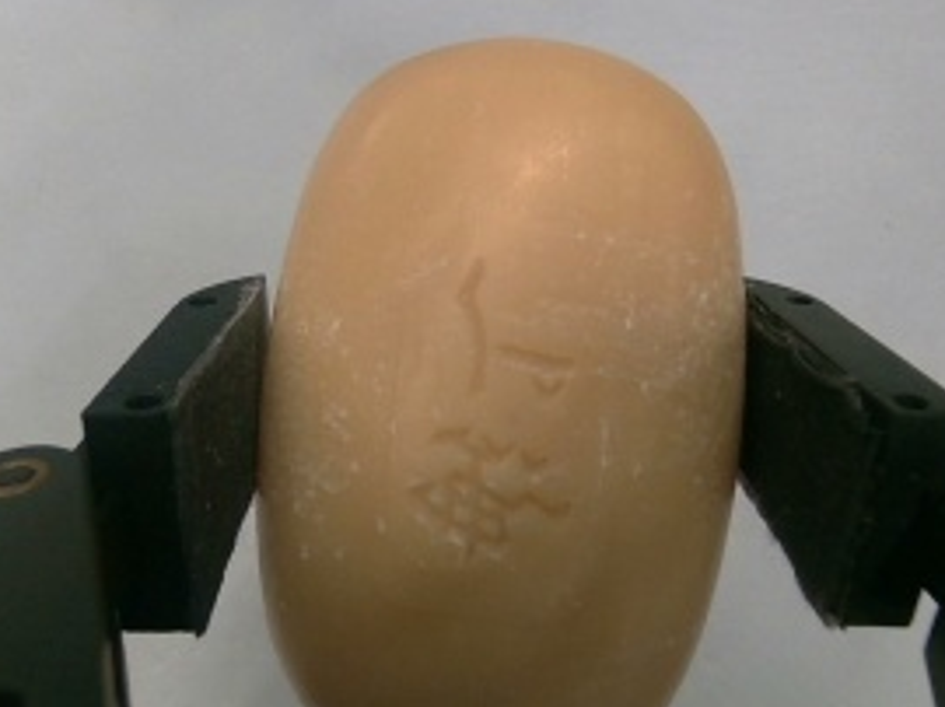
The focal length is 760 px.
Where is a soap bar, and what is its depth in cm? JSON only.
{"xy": [502, 376], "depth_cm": 8.0}
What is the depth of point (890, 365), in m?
0.08
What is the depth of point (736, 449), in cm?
9.4
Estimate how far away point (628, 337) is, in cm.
8.2
